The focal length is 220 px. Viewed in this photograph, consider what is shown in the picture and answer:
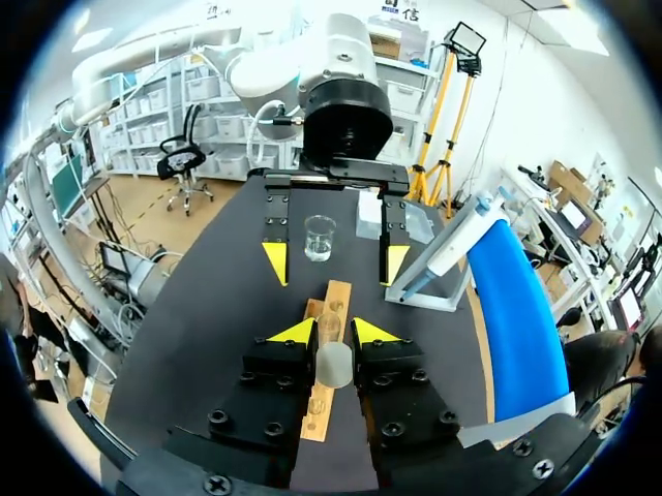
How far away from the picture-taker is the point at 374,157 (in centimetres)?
19.3

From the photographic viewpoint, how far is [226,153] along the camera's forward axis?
1.944m

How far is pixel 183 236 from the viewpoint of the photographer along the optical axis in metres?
1.498

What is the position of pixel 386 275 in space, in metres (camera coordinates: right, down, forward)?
(0.044, 0.030, 0.184)

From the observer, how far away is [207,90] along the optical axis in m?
1.389

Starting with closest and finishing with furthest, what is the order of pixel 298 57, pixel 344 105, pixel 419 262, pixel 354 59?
pixel 344 105, pixel 354 59, pixel 298 57, pixel 419 262

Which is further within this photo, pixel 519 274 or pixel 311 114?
pixel 519 274

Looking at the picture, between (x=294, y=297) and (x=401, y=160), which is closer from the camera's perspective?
(x=294, y=297)

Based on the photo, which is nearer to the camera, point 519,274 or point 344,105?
point 344,105

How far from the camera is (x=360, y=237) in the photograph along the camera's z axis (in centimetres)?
56.3

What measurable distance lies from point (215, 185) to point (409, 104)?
207.3cm

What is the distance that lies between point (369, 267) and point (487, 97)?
7.928 ft

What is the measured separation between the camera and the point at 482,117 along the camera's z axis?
1.660m

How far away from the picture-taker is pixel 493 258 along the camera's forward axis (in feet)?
0.641

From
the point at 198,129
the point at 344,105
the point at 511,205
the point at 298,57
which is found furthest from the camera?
the point at 511,205

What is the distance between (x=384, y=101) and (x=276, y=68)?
203 millimetres

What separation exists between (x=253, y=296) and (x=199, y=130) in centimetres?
213.1

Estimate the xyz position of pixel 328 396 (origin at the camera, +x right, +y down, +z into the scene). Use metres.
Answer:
(-0.008, 0.183, 0.210)

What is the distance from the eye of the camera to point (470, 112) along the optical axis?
166.8 cm

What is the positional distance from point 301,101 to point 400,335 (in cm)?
40.3

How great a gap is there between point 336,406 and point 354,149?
1.121 ft

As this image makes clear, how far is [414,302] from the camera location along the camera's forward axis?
16.32 inches

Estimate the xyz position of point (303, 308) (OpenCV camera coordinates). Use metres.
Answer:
(-0.059, 0.126, 0.392)
